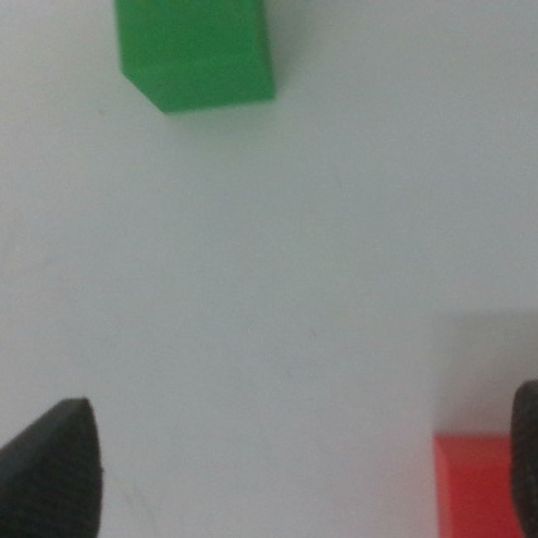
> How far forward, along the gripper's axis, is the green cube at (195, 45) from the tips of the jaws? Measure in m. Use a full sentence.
Projected onto the approach axis, the distance from the fingertips to the green cube at (195, 45) comes to 0.164m.
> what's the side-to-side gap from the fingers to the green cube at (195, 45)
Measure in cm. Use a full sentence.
Laterally, the green cube at (195, 45) lies away from the gripper tips by 4.0cm to the left.
